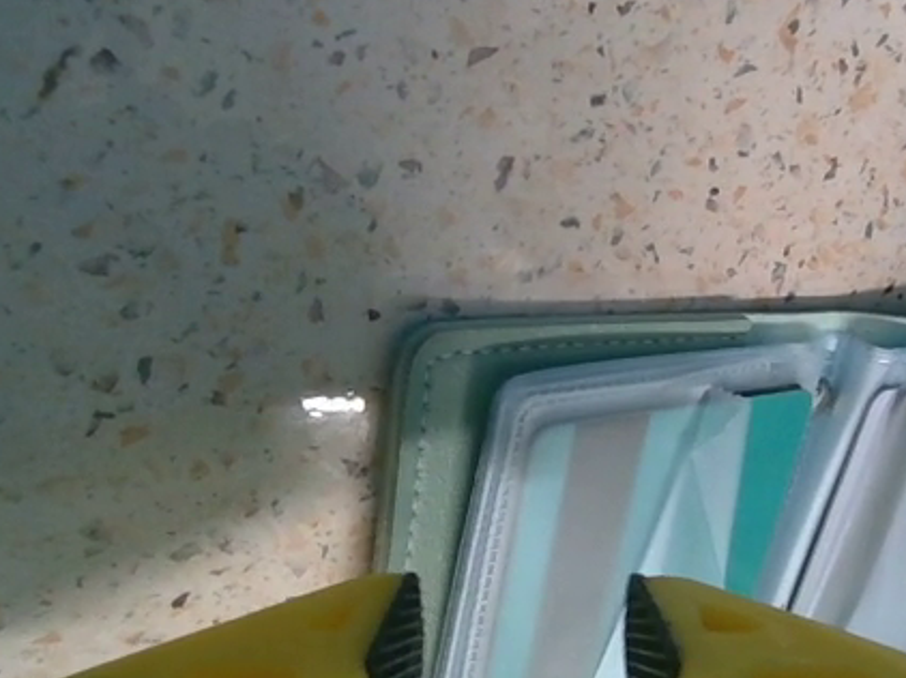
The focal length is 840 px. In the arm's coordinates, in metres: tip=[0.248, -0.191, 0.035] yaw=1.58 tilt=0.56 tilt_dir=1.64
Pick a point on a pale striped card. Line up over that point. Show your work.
Pale striped card: pixel (610, 526)
Spot straight below the gripper: (430, 502)
Gap right in the picture: about 0.026 m
Gap up in the picture: about -0.010 m
Picture right, in the arm's axes = (cos(yaw), sin(yaw)) = (cos(1.58), sin(1.58)) = (-0.009, 1.000)
Picture up, in the arm's axes = (-sin(yaw), cos(yaw)) = (-1.000, -0.009)
Move = gap right * picture right + gap up * picture up = 0.026 * (-0.009, 1.000) + (-0.010) * (-1.000, -0.009) = (0.010, 0.026) m
Goal = tip + move = (0.248, -0.191) + (0.010, 0.026) = (0.258, -0.165) m
Length of the move = sqrt(0.010^2 + 0.026^2) = 0.028 m
Already lined up (within 0.02 m)? 0.028 >= 0.02, so no
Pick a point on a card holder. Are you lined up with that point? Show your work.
Card holder: pixel (445, 419)
Spot straight below the gripper: (430, 502)
Gap right in the picture: about 0.003 m
Gap up in the picture: about 0.012 m
Picture right, in the arm's axes = (cos(yaw), sin(yaw)) = (cos(1.58), sin(1.58)) = (-0.009, 1.000)
Picture up, in the arm's axes = (-sin(yaw), cos(yaw)) = (-1.000, -0.009)
Move = gap right * picture right + gap up * picture up = 0.003 * (-0.009, 1.000) + 0.012 * (-1.000, -0.009) = (-0.012, 0.003) m
Goal = tip + move = (0.248, -0.191) + (-0.012, 0.003) = (0.236, -0.188) m
Length of the move = sqrt((-0.012)^2 + 0.003^2) = 0.012 m
Lined up (within 0.02 m)? 0.012 < 0.02, so yes
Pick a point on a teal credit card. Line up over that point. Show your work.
Teal credit card: pixel (771, 483)
Spot straight below the gripper: (430, 502)
Gap right in the picture: about 0.059 m
Gap up in the picture: about -0.016 m (measured in the arm's xy plane; from this camera angle, the point appears above the landing spot)
Picture right, in the arm's axes = (cos(yaw), sin(yaw)) = (cos(1.58), sin(1.58)) = (-0.009, 1.000)
Picture up, in the arm's axes = (-sin(yaw), cos(yaw)) = (-1.000, -0.009)
Move = gap right * picture right + gap up * picture up = 0.059 * (-0.009, 1.000) + (-0.016) * (-1.000, -0.009) = (0.015, 0.059) m
Goal = tip + move = (0.248, -0.191) + (0.015, 0.059) = (0.263, -0.132) m
Length of the move = sqrt(0.015^2 + 0.059^2) = 0.061 m
Already lined up (within 0.02 m)? 0.061 >= 0.02, so no
